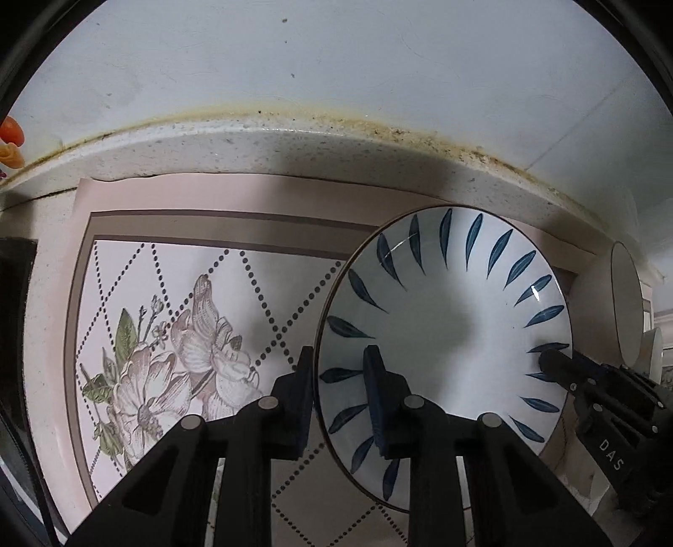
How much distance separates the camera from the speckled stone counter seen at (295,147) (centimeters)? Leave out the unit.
13.3
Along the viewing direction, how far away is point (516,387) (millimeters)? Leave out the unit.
138
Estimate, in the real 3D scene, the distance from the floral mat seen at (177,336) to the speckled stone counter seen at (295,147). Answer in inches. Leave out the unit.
5.1
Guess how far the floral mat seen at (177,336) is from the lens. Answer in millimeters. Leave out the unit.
128
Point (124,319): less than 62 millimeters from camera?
no
